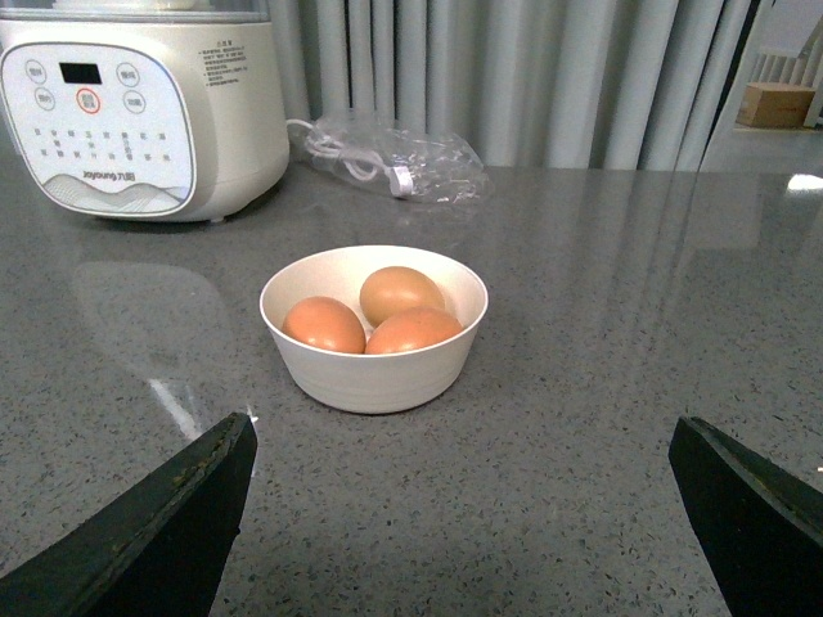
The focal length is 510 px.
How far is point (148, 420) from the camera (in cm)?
24.9
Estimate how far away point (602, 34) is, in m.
0.589
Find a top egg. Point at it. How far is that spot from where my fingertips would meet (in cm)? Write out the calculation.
Where the fingertips would meet: at (453, 429), depth ≈ 10.0 cm
Top egg: at (392, 289), depth ≈ 28.6 cm
Forward = object depth − fingertip depth = 28.6 − 10.0 = 18.6 cm
Right of the fingertips ≈ -1.9 cm
Down from the fingertips ≈ -3.6 cm
Straight-line distance = √(forward² + right² + down²) = √(18.6² + (-1.9)² + (-3.6)²) = 19.0 cm
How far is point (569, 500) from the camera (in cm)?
21.1
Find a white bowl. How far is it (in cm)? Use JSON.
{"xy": [352, 382], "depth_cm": 23.1}
